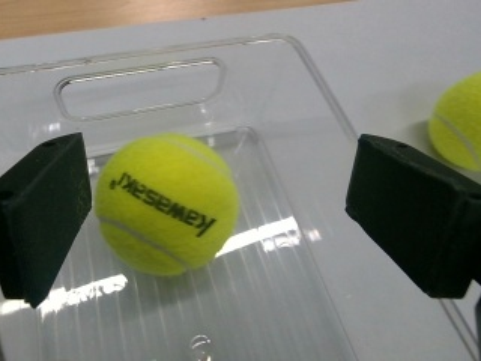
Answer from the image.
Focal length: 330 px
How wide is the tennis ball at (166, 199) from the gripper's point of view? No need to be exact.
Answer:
0.06 metres
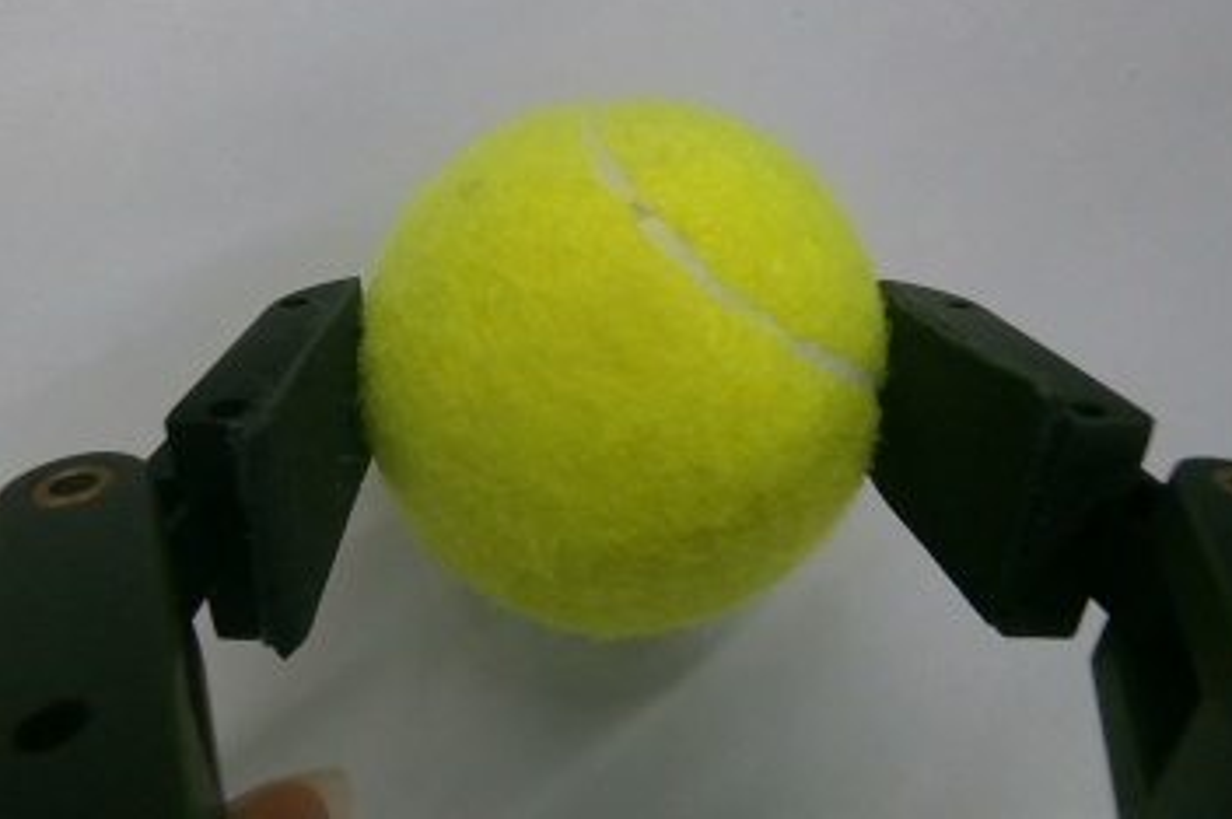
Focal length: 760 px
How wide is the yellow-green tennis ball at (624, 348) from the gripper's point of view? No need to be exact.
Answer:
0.06 metres
